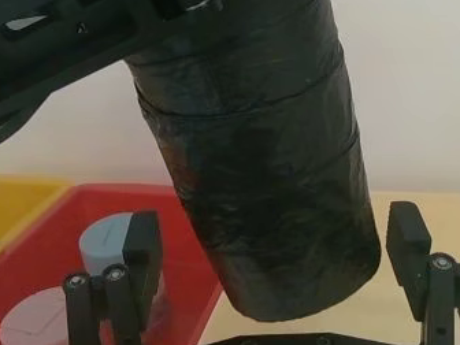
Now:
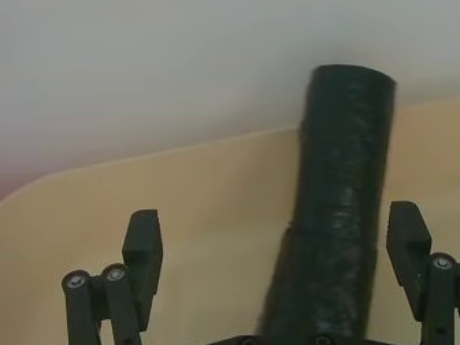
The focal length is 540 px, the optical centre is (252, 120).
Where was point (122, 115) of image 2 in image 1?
[391, 159]
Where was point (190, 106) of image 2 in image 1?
[453, 163]
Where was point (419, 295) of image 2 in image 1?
on the gripper
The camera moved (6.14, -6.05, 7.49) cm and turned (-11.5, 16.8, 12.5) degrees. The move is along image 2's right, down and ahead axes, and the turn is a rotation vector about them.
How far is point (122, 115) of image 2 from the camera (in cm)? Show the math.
Match in image 1: (391, 159)
Lens distortion: small
Corrected for the turn = (391, 159) rotated by (11.5, -16.8, -12.5) degrees = (224, 37)
Parallax in x = 224 − 122 = 102 px
Pixels from centre = 224 − 252 = -28 px
Depth = (focal length × move right − pixels from centre × move ahead) / parallax = (540 × 6.14 − (-28) × 7.49) / 102 = (3315.6 − (-209.72)) / 102 = 3525.32 / 102 = 34.6 cm
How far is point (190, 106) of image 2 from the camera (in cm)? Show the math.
Match in image 1: (453, 163)
Lens distortion: small
Corrected for the turn = (453, 163) rotated by (11.5, -16.8, -12.5) degrees = (281, 29)
Parallax in x = 281 − 190 = 91 px
Pixels from centre = 281 − 252 = 29 px
Depth = (focal length × move right − pixels from centre × move ahead) / parallax = (540 × 6.14 − 29 × 7.49) / 91 = (3315.6 − 217.21) / 91 = 3098.39 / 91 = 34.0 cm
